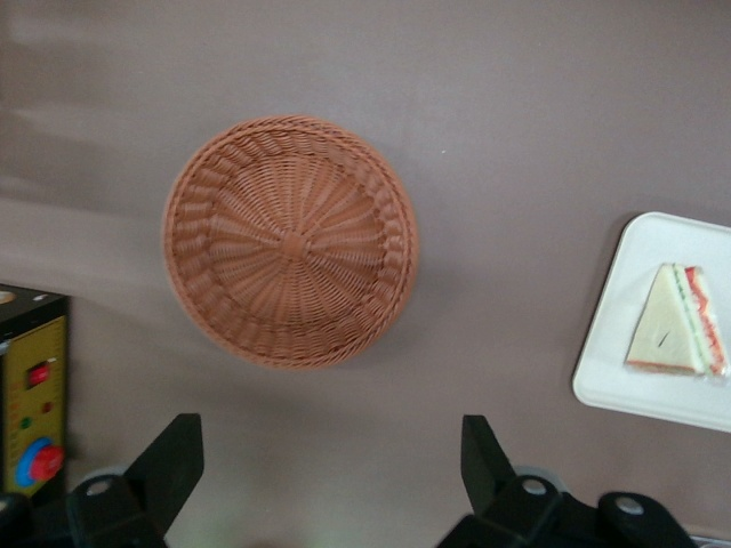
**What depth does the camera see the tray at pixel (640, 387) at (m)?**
0.598 m

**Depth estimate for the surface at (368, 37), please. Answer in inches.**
19.8 in

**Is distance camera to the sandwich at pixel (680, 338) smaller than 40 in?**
yes

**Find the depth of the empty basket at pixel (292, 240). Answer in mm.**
545 mm

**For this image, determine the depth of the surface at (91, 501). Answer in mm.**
100 mm

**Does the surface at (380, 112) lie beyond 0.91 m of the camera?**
no

